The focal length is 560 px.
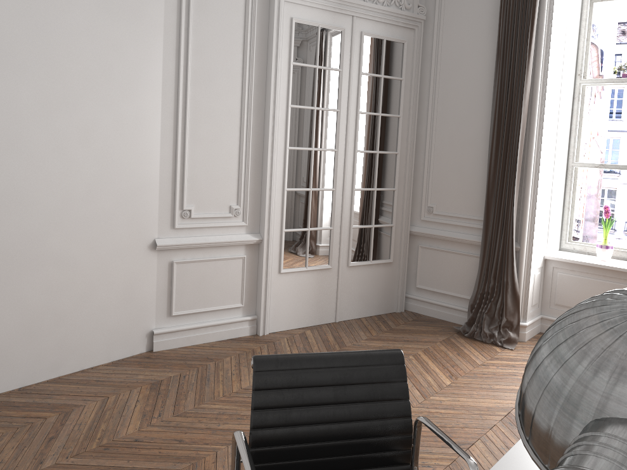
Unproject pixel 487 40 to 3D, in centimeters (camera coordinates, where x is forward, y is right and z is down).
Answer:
(472, 149, -167)

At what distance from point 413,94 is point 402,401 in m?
3.83

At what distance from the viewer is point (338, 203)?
4.79m

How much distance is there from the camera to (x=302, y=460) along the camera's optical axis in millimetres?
1671

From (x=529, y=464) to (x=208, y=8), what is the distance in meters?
3.54

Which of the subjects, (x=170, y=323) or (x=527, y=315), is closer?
(x=170, y=323)

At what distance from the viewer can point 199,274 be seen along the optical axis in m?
4.23

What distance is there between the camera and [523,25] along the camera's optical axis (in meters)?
4.41

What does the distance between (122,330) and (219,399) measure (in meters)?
0.95

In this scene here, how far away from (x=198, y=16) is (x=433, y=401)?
3041 millimetres

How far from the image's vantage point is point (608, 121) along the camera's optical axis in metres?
7.27

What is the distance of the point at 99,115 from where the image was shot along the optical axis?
352 centimetres

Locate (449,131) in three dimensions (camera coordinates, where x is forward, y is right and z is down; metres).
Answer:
(5.03, 1.23, -0.94)

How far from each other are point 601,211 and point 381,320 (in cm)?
412

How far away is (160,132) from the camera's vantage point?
3.89m

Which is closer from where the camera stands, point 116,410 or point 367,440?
point 367,440

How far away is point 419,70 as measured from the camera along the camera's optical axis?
504 cm

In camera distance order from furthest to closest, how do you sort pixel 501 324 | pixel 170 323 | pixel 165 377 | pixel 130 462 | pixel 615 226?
pixel 615 226 → pixel 501 324 → pixel 170 323 → pixel 165 377 → pixel 130 462

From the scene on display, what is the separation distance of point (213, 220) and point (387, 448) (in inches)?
109

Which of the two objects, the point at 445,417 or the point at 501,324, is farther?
the point at 501,324

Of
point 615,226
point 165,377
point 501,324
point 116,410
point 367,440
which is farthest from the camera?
point 615,226

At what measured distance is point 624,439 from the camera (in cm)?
37

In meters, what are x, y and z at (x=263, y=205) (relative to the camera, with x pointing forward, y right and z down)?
(4.40, -0.39, -0.23)
